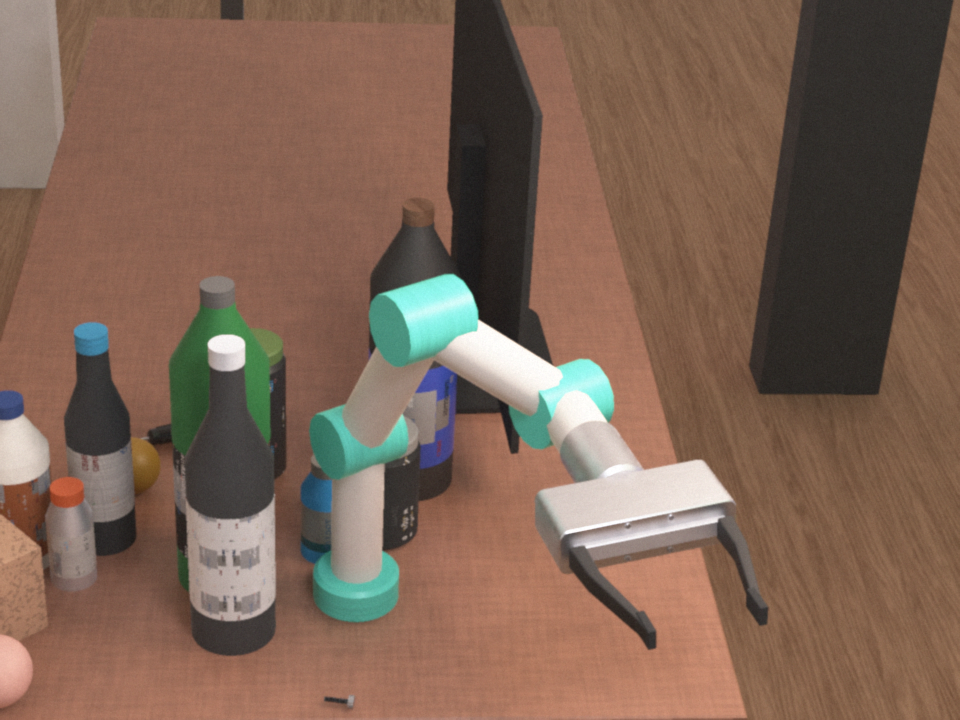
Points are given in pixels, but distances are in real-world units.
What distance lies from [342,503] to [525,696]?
0.234 m

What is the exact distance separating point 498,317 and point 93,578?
1.564 ft

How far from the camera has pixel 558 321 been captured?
86.27 inches

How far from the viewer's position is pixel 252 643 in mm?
1655

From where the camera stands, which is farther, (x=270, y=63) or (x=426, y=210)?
(x=270, y=63)

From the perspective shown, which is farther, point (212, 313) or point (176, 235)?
point (176, 235)

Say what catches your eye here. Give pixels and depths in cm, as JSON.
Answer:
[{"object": "bottle", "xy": [230, 515], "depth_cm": 157.4}]

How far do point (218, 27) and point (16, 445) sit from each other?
54.79 inches

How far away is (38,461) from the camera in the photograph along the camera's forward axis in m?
1.688

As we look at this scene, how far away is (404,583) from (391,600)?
0.160 ft

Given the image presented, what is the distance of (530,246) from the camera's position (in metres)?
1.702

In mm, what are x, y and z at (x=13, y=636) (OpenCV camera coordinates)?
(-414, 245, 1649)

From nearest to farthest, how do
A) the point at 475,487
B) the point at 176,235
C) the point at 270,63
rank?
the point at 475,487, the point at 176,235, the point at 270,63

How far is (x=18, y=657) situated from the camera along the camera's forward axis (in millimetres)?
1561

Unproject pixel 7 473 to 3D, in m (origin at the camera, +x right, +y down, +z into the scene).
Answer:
(-0.426, 0.102, 1.676)

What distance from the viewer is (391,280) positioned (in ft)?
5.746

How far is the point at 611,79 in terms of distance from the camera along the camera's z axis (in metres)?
4.508

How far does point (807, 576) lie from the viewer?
286.1cm
